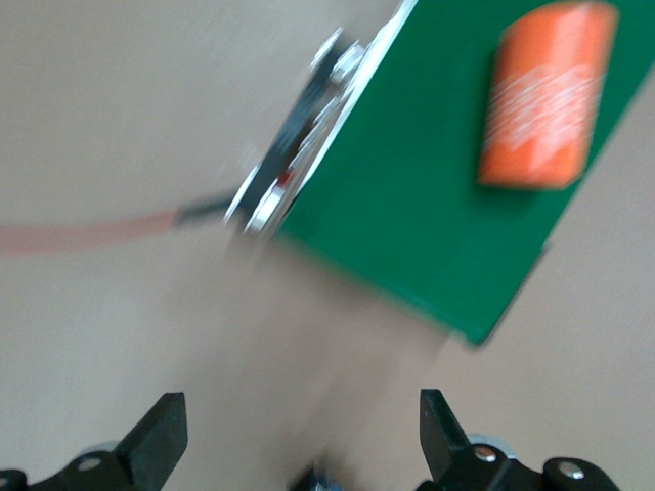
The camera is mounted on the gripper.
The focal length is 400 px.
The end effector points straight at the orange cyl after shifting 0.124 m to the right and 0.160 m up.
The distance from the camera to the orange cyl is 0.200 m.
